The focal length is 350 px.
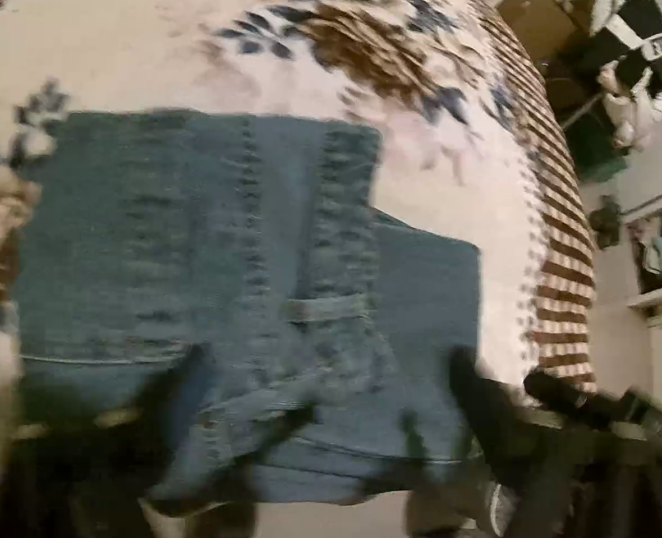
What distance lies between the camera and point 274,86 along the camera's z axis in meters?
0.285

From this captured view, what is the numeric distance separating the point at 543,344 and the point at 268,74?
0.425m

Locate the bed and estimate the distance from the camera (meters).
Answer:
(110, 40), 0.221 meters

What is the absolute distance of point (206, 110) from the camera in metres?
0.253

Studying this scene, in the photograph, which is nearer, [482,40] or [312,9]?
[312,9]

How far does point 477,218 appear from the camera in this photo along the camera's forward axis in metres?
0.357

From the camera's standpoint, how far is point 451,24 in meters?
0.487

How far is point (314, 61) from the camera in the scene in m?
0.312

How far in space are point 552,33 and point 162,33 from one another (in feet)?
6.881

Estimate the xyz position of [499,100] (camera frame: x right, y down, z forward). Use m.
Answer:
(0.273, -0.267, 0.459)

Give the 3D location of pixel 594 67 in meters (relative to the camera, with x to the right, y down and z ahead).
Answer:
(1.335, -0.986, 1.121)

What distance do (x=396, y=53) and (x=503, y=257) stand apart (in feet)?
0.944

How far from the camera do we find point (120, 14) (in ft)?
0.750

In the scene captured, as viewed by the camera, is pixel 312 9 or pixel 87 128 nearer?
pixel 87 128

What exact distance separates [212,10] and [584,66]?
72.12 inches

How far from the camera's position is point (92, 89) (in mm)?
211

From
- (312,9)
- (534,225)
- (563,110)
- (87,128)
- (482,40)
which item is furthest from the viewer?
(563,110)

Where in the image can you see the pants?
[223,276]

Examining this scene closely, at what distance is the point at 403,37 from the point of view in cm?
39.6
